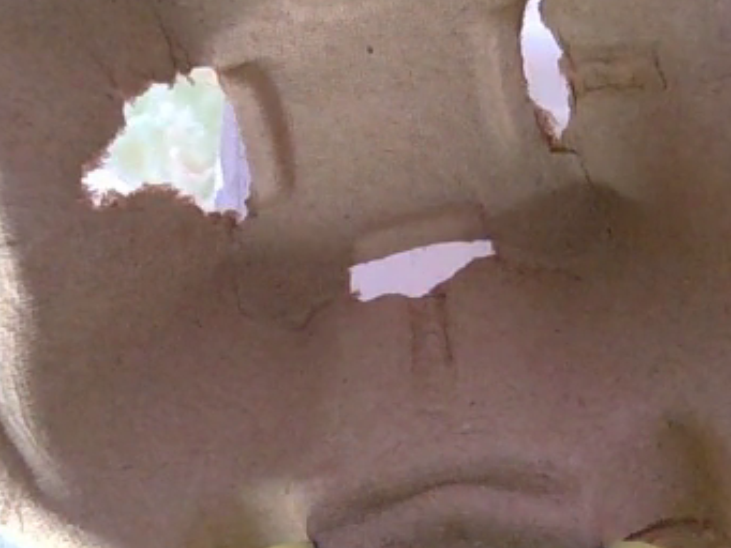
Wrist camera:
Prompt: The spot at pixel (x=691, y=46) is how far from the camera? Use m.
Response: Roughly 0.086 metres.

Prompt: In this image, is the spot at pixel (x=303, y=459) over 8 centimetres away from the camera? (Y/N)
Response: Y.

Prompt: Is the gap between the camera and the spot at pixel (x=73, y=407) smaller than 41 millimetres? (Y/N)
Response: N.

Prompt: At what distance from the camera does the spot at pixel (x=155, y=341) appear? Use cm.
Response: Roughly 11.0 centimetres.

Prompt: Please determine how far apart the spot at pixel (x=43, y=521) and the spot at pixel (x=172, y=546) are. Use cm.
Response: Roughly 1.4 centimetres.

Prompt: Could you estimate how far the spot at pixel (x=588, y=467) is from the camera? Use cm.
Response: Roughly 9.0 centimetres.

